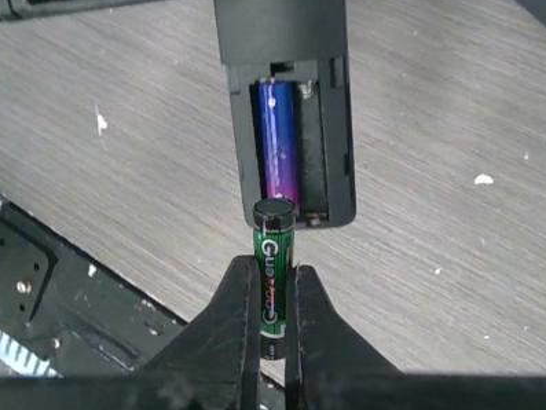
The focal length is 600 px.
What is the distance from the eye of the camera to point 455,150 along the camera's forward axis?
357 millimetres

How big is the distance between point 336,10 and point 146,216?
0.308 meters

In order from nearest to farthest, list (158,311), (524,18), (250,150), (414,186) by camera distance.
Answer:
(250,150)
(524,18)
(414,186)
(158,311)

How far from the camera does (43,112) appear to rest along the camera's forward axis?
18.83 inches

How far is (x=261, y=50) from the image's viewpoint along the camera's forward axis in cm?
17.4

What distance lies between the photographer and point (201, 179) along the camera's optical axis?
428 mm

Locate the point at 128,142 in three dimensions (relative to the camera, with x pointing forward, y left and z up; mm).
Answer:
(449, 108, 47)

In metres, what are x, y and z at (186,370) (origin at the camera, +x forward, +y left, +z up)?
(0.078, 0.011, -0.022)

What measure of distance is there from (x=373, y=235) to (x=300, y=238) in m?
0.050

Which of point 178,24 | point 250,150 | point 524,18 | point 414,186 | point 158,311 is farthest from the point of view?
point 158,311

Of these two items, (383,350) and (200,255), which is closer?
(383,350)

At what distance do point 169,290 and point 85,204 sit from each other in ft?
0.321

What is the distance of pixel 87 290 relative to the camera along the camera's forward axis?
47.8 cm

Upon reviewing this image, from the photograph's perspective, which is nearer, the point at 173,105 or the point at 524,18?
the point at 524,18

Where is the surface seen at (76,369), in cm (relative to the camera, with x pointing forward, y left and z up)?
(48.9, 16.1, -13.4)

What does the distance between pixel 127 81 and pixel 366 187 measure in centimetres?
19.6

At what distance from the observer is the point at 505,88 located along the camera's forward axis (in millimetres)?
342

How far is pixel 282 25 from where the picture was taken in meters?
0.170

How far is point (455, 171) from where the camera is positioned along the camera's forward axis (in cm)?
35.8

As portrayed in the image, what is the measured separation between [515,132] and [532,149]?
0.046 ft

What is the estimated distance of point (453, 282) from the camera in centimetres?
36.6

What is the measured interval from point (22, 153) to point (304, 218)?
0.370m

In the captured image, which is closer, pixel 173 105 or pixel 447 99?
pixel 447 99
